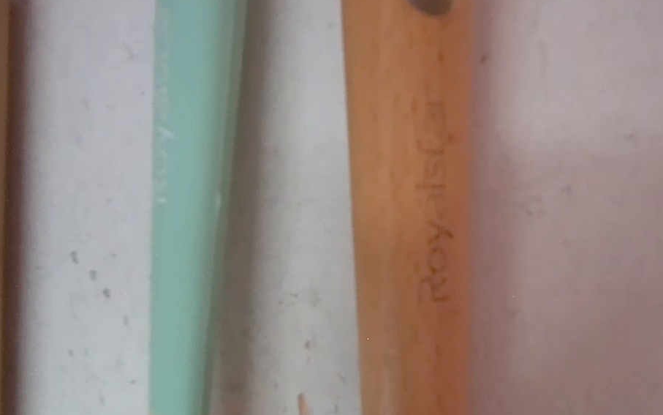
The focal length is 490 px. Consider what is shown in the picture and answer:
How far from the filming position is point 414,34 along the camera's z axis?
79 millimetres

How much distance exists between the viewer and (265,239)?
10.9 cm

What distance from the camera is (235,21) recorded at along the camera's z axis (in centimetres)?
10.2

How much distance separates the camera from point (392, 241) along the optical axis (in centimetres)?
7.8

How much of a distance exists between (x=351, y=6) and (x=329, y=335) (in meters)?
0.057

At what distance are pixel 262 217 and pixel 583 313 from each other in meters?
0.068

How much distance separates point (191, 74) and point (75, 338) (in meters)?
0.067

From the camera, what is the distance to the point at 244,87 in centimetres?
11.2

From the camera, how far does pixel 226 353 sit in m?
0.110

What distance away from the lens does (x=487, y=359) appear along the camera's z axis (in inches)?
3.51

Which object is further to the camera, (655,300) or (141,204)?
(141,204)

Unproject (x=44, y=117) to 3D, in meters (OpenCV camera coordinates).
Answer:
(-0.064, -0.018, 0.132)

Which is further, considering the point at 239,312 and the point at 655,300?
the point at 239,312

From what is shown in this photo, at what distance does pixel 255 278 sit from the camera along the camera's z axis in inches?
4.30

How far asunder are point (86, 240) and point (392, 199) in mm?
81

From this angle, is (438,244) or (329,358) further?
(329,358)

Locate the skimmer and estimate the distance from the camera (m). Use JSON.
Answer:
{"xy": [410, 236], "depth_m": 0.077}

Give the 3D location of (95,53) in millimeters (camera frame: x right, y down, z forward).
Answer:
(-51, -30, 127)
